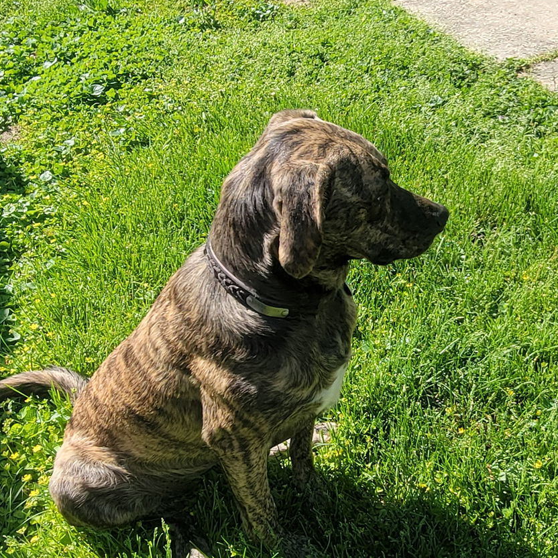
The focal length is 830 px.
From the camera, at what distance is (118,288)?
360 cm

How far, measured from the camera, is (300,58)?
5176 millimetres

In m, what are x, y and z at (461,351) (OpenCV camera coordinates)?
(0.68, 0.27, 3.06)

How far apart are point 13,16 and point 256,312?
192 inches

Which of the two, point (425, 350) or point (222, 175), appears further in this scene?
point (222, 175)

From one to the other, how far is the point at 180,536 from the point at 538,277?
1.73m

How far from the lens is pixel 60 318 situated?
11.6 feet

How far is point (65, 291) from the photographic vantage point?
363 centimetres

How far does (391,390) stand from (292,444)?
1.63 ft

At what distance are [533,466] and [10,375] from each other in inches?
79.9

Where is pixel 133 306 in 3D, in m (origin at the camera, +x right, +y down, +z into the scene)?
(-0.59, 0.11, 3.50)

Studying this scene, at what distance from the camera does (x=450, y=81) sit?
472 cm

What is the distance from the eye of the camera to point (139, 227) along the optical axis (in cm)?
388

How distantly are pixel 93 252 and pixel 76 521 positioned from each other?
1463 millimetres

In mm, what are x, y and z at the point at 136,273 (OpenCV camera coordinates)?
(-609, -25, 3676)

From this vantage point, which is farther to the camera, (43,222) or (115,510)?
(43,222)

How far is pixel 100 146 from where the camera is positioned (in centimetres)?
469

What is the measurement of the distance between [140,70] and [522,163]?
2.60m

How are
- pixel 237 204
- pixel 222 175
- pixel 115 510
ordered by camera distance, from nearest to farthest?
pixel 237 204
pixel 115 510
pixel 222 175

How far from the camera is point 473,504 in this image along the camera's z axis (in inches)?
101

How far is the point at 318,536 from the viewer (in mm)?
2620

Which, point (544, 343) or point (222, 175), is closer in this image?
point (544, 343)

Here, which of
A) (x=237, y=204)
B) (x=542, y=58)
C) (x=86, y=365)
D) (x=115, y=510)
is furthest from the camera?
(x=542, y=58)
